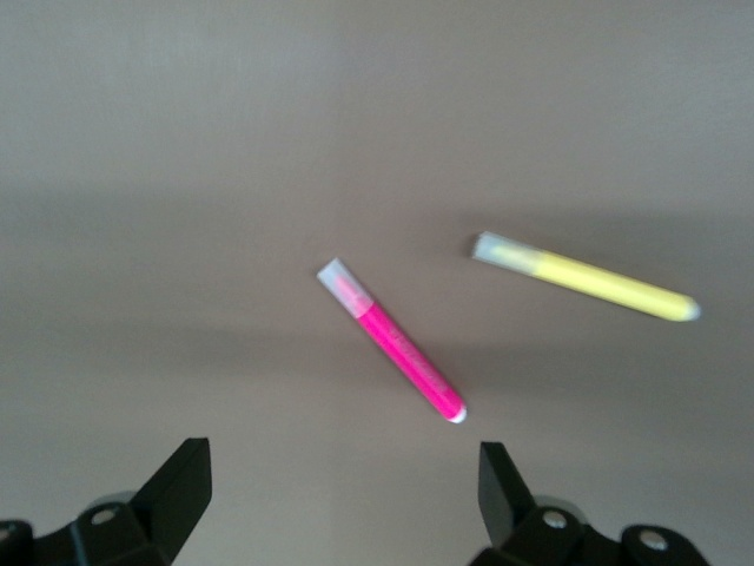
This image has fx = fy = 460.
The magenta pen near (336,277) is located 13.1 centimetres from the end effector's fingertips.
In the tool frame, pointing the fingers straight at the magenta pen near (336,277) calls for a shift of 1.5 centimetres to the left and 5.1 centimetres up.
